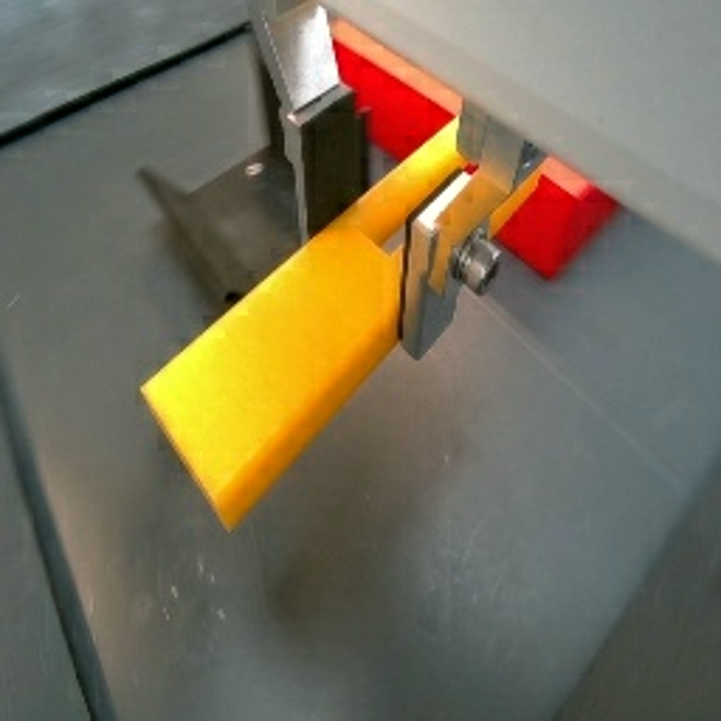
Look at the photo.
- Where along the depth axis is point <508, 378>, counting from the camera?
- 0.25m
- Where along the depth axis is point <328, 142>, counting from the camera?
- 0.14m
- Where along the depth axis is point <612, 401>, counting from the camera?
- 0.24m
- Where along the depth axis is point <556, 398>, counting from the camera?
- 0.24m
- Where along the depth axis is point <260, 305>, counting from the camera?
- 0.14m
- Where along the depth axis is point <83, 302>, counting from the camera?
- 0.29m
